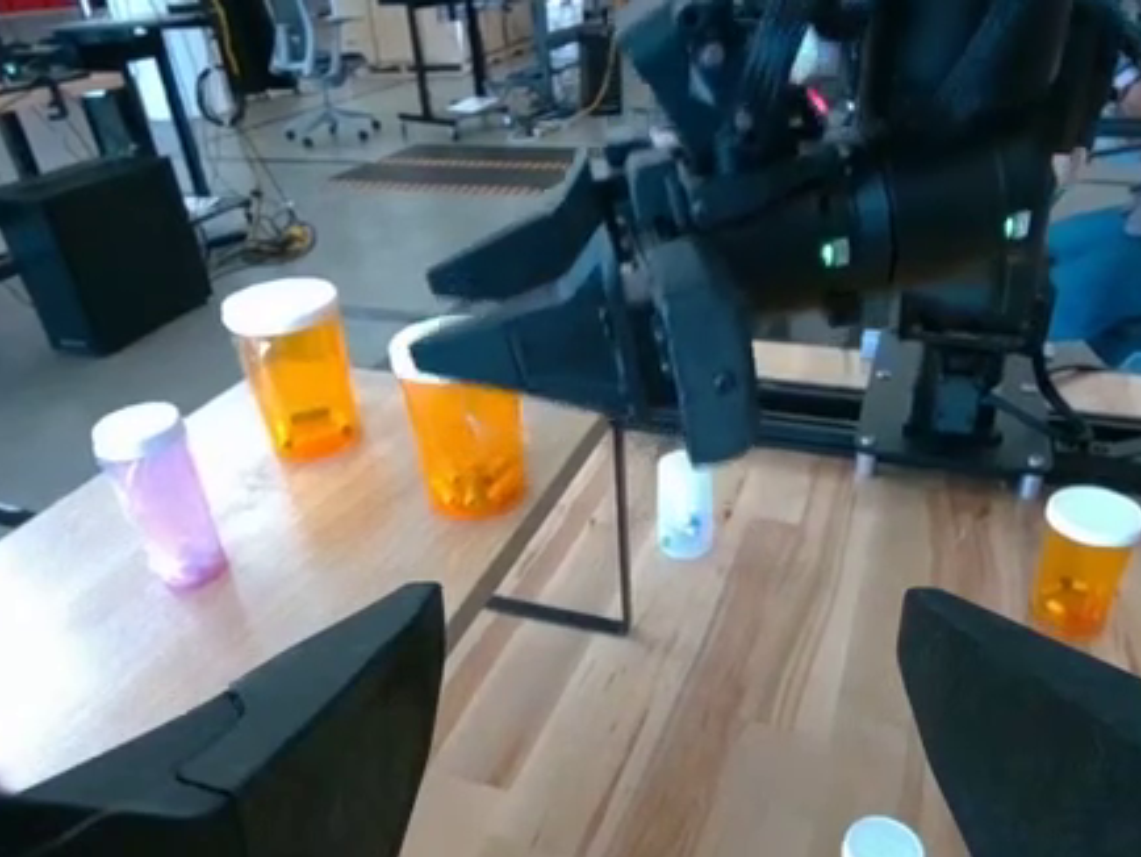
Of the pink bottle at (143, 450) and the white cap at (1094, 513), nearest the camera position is the pink bottle.
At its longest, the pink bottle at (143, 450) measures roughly 65 millimetres.
